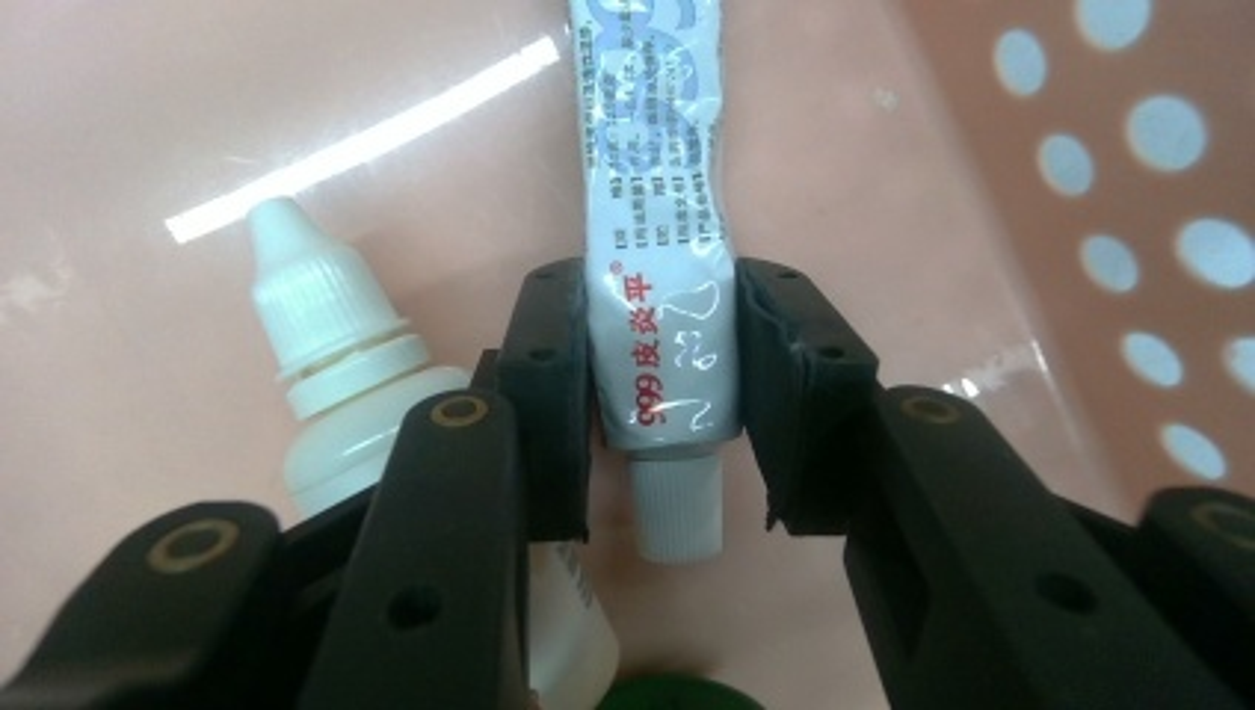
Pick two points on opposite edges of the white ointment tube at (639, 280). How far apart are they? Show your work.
Real span ~ 2.1 cm
Endpoints: (587, 283), (735, 275)
Span in pixels = sqrt((735 - 587)**2 + (283 - 275)**2) = 148 px
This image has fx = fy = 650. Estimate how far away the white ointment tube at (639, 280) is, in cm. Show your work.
Distance from the camera = focal length * real span / span in pixels = 650 * 2.1 / 148 = 9.2 cm
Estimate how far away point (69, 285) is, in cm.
10.7
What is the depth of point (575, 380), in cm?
7.7
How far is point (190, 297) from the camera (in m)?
0.108
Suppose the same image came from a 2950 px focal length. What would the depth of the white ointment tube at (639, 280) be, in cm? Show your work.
Distance from the camera = focal length * real span / span in pixels = 2950 * 2.1 / 148 = 41.9 cm
